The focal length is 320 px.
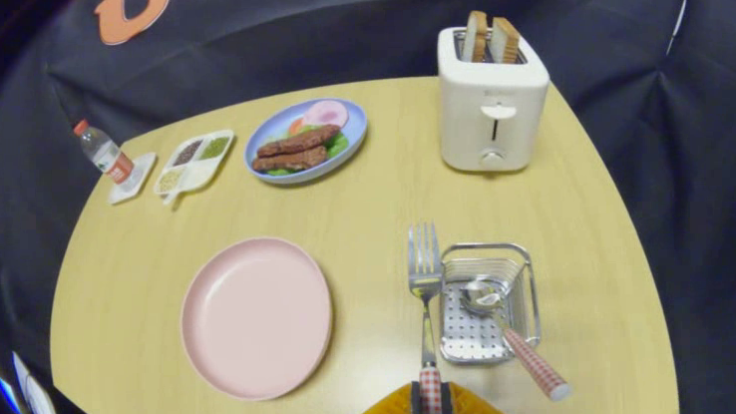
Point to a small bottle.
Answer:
[101, 153]

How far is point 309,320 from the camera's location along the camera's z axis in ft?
1.079

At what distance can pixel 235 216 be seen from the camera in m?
0.467

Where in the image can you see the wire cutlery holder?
[471, 339]

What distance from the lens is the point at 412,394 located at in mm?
113

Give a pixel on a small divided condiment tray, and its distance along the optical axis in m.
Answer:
(194, 162), 0.556 m

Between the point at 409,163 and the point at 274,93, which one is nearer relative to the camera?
the point at 409,163

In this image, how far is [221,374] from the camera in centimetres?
29.8

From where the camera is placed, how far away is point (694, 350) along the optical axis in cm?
44.8

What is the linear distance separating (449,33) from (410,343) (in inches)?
18.95

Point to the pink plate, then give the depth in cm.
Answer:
[256, 317], 34.6 cm

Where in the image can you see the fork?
(425,286)

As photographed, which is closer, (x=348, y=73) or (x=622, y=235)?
(x=622, y=235)

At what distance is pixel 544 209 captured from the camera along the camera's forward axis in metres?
0.374

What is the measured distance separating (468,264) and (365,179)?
0.229 metres

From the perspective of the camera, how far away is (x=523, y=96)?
0.299 metres

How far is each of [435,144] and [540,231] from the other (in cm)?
22.7

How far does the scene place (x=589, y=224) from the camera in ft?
1.128

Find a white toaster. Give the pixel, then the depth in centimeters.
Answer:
(491, 106), 31.8 centimeters

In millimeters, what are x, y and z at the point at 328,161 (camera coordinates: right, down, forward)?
(-61, -79, 477)

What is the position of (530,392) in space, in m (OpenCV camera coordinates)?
(0.148, 0.205, 0.231)

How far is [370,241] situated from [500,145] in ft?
0.692

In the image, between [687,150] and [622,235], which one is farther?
[687,150]
